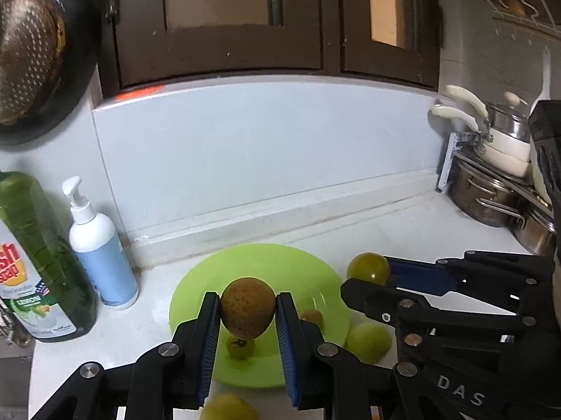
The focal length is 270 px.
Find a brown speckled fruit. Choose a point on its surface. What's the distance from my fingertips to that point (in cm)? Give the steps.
Where the fingertips would meet: at (246, 301), depth ~ 13.1 cm
Brown speckled fruit: at (247, 313), depth ~ 10.8 cm
Forward = object depth - fingertip depth = 10.8 - 13.1 = -2.3 cm
Right of the fingertips ~ 0.0 cm
Down from the fingertips ~ -0.1 cm
Total distance = sqrt(forward**2 + right**2 + down**2) = sqrt((-2.3)**2 + 0.0**2 + (-0.1)**2) = 2.3 cm
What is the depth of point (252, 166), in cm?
38.6
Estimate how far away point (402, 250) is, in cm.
39.8
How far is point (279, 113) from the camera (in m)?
0.35
